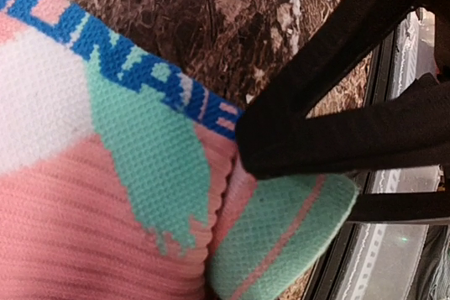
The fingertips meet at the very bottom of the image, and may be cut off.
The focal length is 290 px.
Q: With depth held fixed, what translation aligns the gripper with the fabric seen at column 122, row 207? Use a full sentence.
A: To center the fabric seen at column 122, row 207 on the tool axis, the gripper moves 2.7 cm to the left and 4.9 cm up.
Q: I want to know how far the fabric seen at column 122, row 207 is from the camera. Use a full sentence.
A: Relative to the camera, the fabric seen at column 122, row 207 sits at a depth of 5.6 cm.
